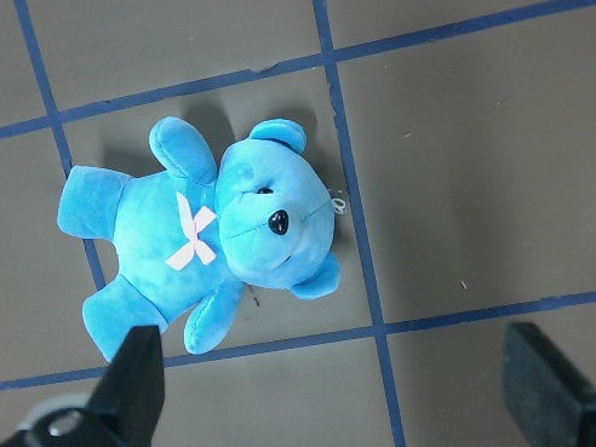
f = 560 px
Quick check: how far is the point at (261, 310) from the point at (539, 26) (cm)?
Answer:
31.7 centimetres
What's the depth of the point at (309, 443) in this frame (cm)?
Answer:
50.2 centimetres
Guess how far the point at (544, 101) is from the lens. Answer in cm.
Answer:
43.4 centimetres
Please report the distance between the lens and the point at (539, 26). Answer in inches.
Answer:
16.7 inches
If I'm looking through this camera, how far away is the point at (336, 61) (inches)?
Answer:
17.3 inches
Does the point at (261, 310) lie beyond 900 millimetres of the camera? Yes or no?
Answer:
No
